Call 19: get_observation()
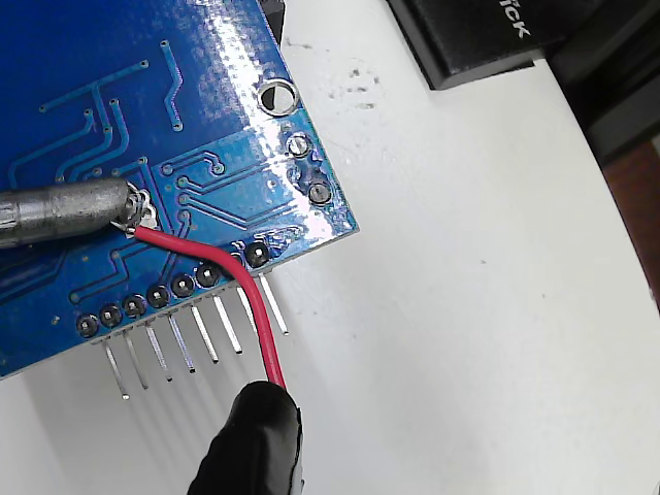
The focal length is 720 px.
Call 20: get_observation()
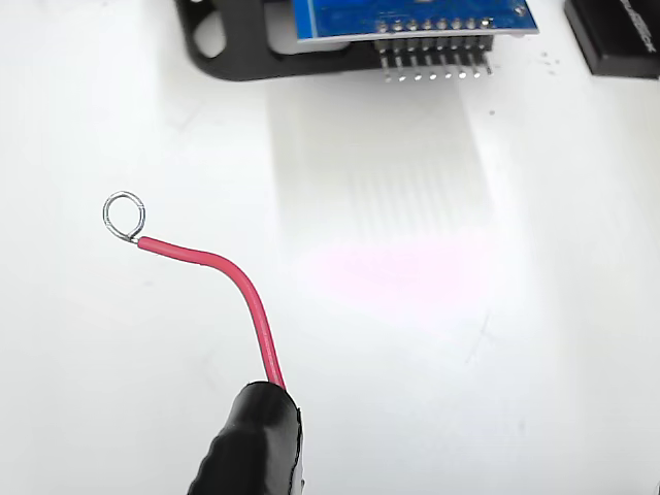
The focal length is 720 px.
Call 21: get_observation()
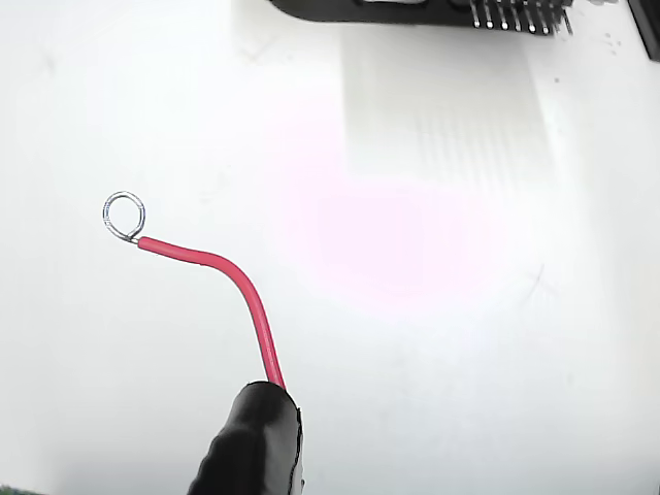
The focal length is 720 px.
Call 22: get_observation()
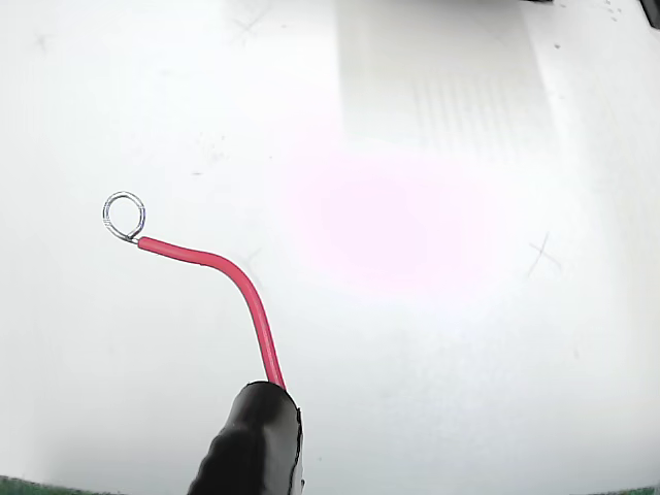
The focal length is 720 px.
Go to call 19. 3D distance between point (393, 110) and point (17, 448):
16 centimetres
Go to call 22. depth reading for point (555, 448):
23 centimetres
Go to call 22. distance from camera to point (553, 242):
26 centimetres
